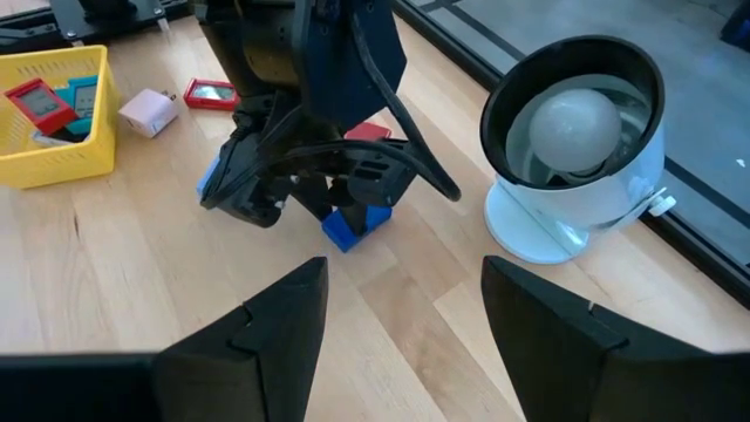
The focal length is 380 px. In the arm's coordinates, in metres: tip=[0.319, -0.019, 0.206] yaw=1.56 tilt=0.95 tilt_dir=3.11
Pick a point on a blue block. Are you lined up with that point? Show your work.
Blue block: pixel (334, 224)
Where the gripper would land if lowered straight down: (380, 392)
Error right in the image ≈ -0.042 m
Error up in the image ≈ 0.139 m
Image right, in the arm's axes = (cos(yaw), sin(yaw)) = (cos(1.56), sin(1.56)) = (0.011, 1.000)
Image up, in the arm's axes = (-sin(yaw), cos(yaw)) = (-1.000, 0.011)
Move = error right * image right + error up * image up = -0.042 * (0.011, 1.000) + 0.139 * (-1.000, 0.011) = (-0.139, -0.040) m
New position = tip + move = (0.319, -0.019) + (-0.139, -0.040) = (0.180, -0.059) m
Distance to move = sqrt((-0.139)^2 + (-0.040)^2) = 0.145 m
Lined up (within 0.02 m)? 0.145 >= 0.02, so no
